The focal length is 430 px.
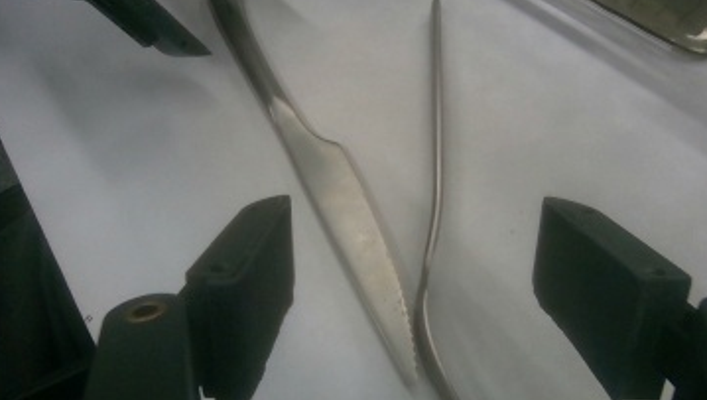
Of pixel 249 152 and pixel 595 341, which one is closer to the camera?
pixel 595 341

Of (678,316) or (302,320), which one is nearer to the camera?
(678,316)

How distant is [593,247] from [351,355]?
0.10m

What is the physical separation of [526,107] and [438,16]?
6.5cm

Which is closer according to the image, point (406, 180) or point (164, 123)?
point (406, 180)

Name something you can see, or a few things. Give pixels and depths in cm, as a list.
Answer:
- fork (434,156): 17.4 cm

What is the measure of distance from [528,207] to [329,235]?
7.7 cm

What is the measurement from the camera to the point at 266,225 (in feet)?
0.28

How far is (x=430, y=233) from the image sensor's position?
0.16 meters

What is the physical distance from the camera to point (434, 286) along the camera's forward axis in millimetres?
154

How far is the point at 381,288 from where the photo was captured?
157mm

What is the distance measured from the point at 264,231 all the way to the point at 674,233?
0.476ft

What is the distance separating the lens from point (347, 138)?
185 millimetres

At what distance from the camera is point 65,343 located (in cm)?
21.5

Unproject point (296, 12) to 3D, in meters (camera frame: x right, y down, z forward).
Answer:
(-0.029, -0.097, 0.222)

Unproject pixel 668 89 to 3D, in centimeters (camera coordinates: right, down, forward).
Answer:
(12.9, -4.5, 16.7)

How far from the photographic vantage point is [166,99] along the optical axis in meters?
0.21

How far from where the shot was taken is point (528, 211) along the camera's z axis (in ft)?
0.52
